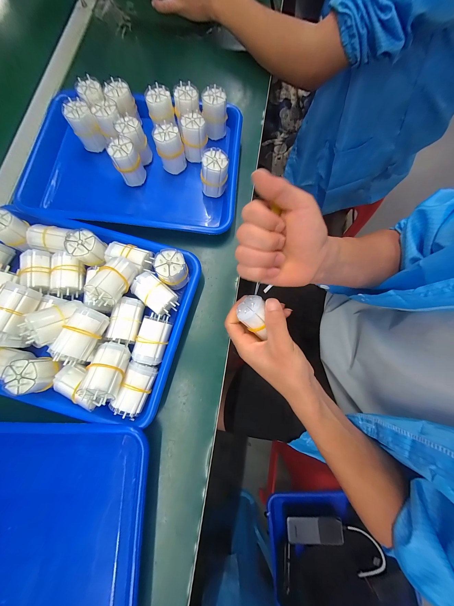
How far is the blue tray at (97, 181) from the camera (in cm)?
35.2
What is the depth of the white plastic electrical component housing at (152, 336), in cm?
27.7
